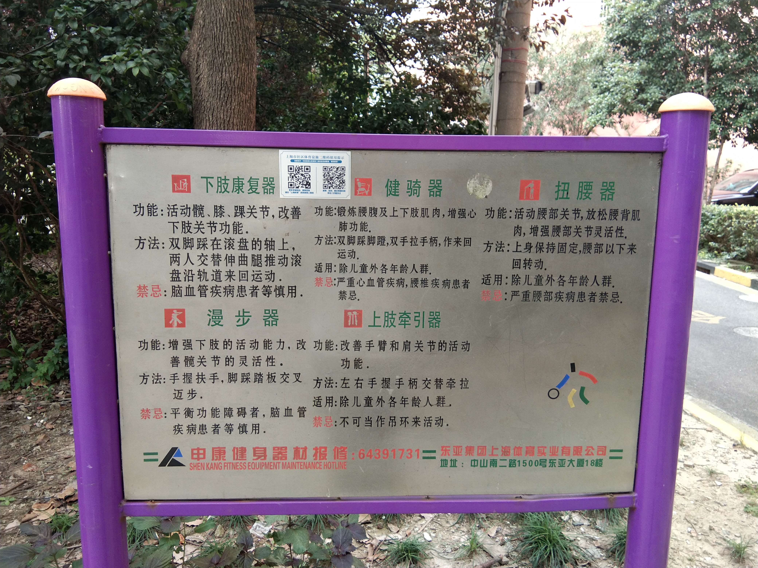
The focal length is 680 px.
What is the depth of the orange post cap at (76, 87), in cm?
148.5
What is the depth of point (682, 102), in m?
1.56
